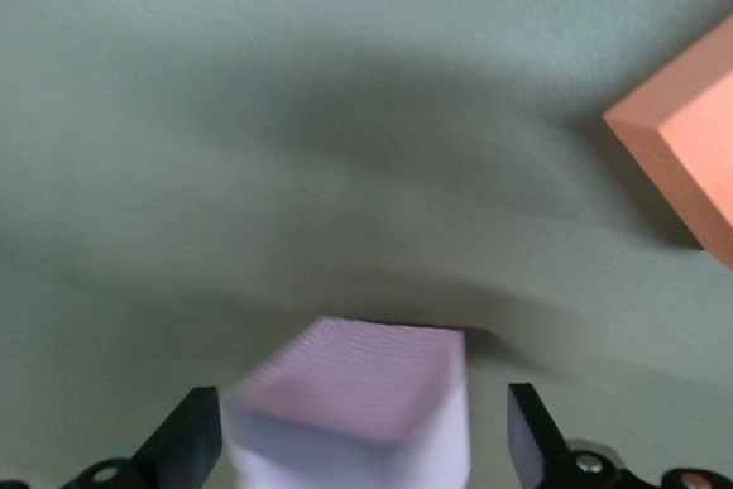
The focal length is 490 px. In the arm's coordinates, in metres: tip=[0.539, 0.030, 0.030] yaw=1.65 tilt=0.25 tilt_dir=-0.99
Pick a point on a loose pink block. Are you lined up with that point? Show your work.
Loose pink block: at (357, 415)
Where the gripper would land: (365, 392)
Gap right in the picture ≈ 0.005 m
Gap up in the picture ≈ 0.010 m (measured in the arm's xy plane; from this camera angle, the point appears below the landing spot)
Picture right, in the arm's axes = (cos(yaw), sin(yaw)) = (cos(1.65), sin(1.65)) = (-0.079, 0.997)
Picture up, in the arm's axes = (-sin(yaw), cos(yaw)) = (-0.997, -0.079)
Move = gap right × picture right + gap up × picture up = 0.005 × (-0.079, 0.997) + 0.010 × (-0.997, -0.079) = (-0.010, 0.004) m
New position = tip + move = (0.539, 0.030) + (-0.010, 0.004) = (0.529, 0.034) m
Distance to move = √((-0.010)² + 0.004²) = 0.011 m
Lined up (within 0.02 m)? 0.011 < 0.02, so yes
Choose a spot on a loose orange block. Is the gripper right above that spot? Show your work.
Loose orange block: at (729, 162)
Where the gripper would land: (365, 392)
Gap right in the picture ≈ 0.088 m
Gap up in the picture ≈ 0.082 m
Picture right, in the arm's axes = (cos(yaw), sin(yaw)) = (cos(1.65), sin(1.65)) = (-0.079, 0.997)
Picture up, in the arm's axes = (-sin(yaw), cos(yaw)) = (-0.997, -0.079)
Move = gap right × picture right + gap up × picture up = 0.088 × (-0.079, 0.997) + 0.082 × (-0.997, -0.079) = (-0.089, 0.081) m
New position = tip + move = (0.539, 0.030) + (-0.089, 0.081) = (0.450, 0.111) m
Distance to move = √((-0.089)² + 0.081²) = 0.120 m
Lined up (within 0.02 m)? 0.120 ≥ 0.02, so no
